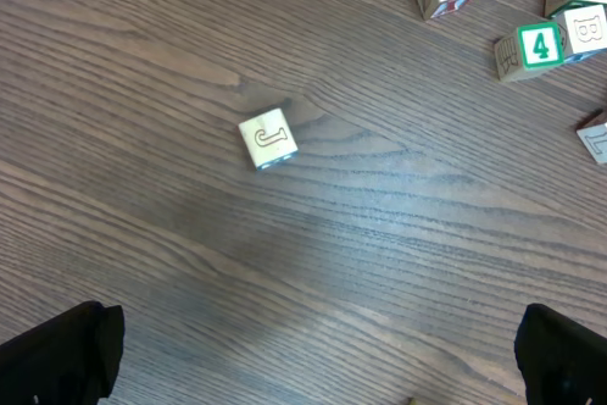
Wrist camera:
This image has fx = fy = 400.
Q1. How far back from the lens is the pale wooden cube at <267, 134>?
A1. 0.256 m

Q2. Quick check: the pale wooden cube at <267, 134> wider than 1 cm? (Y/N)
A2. Y

